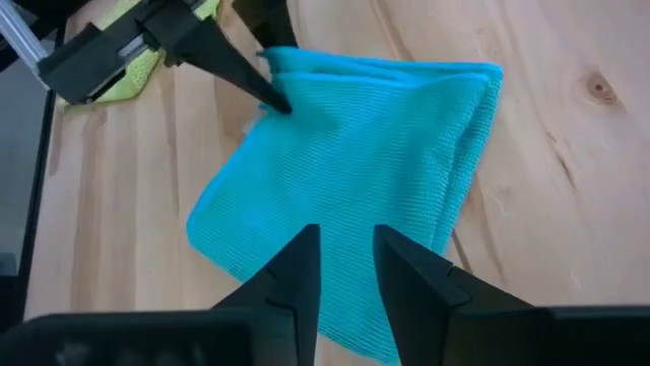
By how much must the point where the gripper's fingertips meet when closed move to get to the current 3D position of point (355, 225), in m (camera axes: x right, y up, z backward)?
(0.006, -0.004, -0.063)

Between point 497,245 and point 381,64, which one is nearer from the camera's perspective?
point 497,245

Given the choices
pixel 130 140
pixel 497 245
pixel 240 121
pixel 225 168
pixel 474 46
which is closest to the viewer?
pixel 497 245

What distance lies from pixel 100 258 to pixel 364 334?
0.758ft

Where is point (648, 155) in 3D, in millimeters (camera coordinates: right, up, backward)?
(135, 11, -136)

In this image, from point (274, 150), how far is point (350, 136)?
0.050m

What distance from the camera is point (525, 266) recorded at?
143 mm

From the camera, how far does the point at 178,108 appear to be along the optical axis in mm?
279

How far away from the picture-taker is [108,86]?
0.157m

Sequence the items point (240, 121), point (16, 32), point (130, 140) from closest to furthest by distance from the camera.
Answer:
point (240, 121), point (130, 140), point (16, 32)

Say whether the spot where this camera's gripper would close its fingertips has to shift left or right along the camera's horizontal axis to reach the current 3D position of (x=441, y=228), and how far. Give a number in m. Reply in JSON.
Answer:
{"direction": "right", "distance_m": 0.045}

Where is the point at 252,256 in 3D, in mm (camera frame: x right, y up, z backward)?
(-41, -43, -189)

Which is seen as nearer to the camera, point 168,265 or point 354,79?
point 354,79

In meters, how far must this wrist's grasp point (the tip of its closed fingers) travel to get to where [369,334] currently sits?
0.069

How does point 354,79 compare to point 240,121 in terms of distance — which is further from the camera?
point 240,121

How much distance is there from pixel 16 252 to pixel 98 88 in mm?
285

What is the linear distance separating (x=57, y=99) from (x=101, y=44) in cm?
31.8

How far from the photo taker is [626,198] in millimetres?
135

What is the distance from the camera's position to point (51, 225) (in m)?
0.312

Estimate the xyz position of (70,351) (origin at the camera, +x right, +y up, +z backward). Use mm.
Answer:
(-27, -18, -35)

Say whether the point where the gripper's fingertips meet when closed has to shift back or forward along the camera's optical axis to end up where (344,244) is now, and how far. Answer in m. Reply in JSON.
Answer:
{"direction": "forward", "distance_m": 0.062}

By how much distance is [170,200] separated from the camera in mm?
251

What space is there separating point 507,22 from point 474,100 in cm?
5.5

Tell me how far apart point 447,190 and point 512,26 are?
98 millimetres

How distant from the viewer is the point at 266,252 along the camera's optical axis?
0.187m

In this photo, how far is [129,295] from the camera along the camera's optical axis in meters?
0.241

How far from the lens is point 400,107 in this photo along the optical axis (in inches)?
7.01
